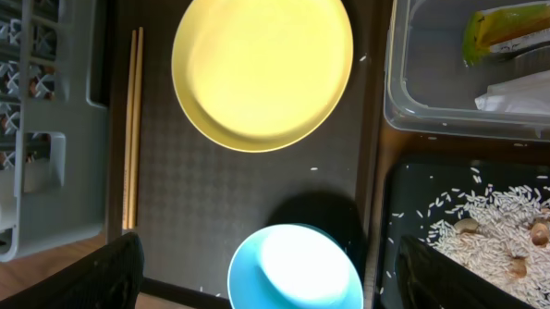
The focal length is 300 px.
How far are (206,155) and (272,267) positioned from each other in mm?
137

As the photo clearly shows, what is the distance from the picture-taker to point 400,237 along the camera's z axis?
10.95 inches

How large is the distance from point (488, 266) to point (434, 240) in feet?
0.138

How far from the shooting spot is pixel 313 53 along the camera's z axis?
289mm

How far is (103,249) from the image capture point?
77mm

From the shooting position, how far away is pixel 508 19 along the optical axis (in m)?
0.230

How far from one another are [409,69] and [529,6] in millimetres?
89

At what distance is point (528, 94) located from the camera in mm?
224

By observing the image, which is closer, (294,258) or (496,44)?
(496,44)

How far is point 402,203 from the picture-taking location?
0.277 metres

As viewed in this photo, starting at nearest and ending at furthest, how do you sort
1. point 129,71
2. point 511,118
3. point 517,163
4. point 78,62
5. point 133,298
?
point 133,298 < point 511,118 < point 517,163 < point 78,62 < point 129,71

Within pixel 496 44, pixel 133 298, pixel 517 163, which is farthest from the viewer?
pixel 517 163

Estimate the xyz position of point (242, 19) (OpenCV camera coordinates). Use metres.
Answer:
(-0.034, -0.140, 0.308)

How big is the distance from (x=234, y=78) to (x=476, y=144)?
233 mm

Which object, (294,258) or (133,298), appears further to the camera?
(294,258)

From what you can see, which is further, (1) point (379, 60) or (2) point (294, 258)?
(2) point (294, 258)

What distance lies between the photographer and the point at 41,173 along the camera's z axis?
0.304 m

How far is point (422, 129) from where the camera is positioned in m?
0.270

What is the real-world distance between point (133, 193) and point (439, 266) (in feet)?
1.150

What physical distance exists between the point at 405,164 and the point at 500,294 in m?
0.225

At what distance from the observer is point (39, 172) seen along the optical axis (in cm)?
30.2

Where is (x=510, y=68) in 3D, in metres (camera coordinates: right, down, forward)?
(0.188, -0.068, 0.243)

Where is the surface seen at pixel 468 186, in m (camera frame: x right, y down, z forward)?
(0.166, 0.027, 0.261)
